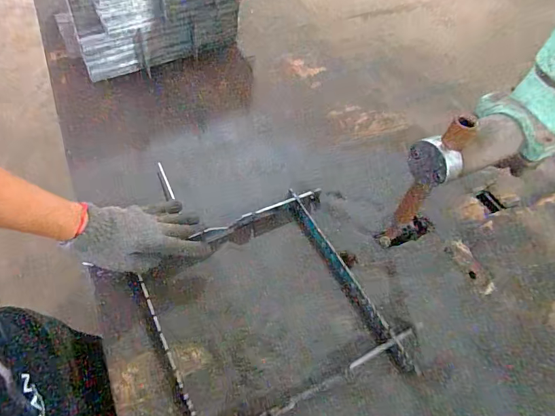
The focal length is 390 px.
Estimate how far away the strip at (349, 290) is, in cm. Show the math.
Edges: (294, 193), (406, 373)
Physical size ≈ 31.7 cm
Size in pixels = √((406 - 294)² + (373 - 193)²) = 212 px
Distance from the camera = focal length · physical size / size in pixels = 390 · 31.7 / 212 = 58.3 cm
